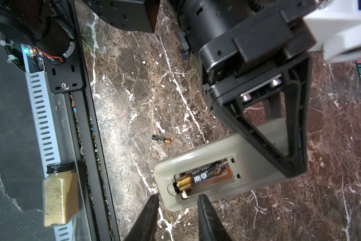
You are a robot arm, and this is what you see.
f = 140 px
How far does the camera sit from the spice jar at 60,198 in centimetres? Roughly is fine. 25
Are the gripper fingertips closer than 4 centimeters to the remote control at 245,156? no
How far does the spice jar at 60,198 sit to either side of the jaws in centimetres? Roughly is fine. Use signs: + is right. -22
